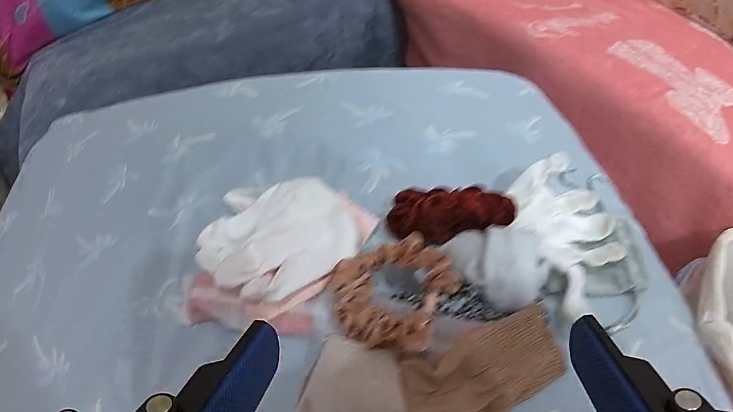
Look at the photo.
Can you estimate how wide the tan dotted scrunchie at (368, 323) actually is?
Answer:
7.2 centimeters
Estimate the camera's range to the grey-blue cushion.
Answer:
56.3 centimeters
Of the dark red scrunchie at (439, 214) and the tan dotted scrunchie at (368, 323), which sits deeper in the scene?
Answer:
The dark red scrunchie
